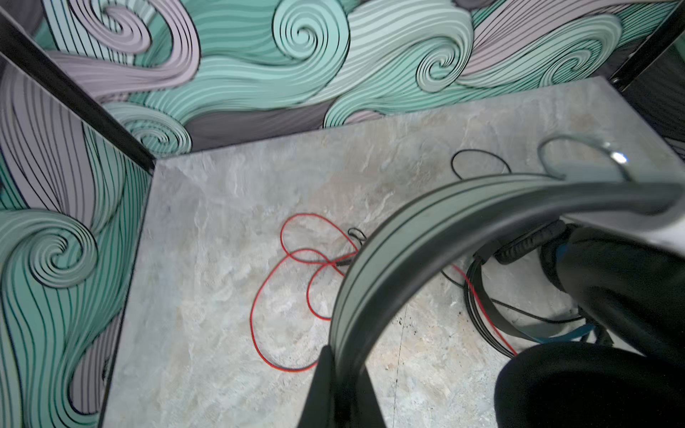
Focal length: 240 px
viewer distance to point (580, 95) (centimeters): 57.1
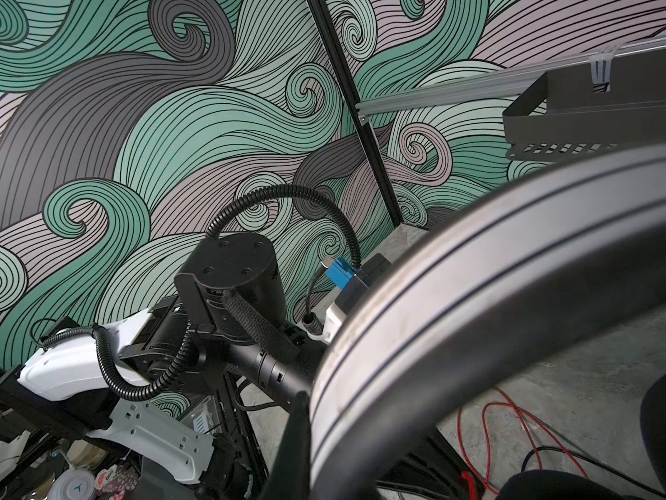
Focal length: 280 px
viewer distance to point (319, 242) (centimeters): 90.0
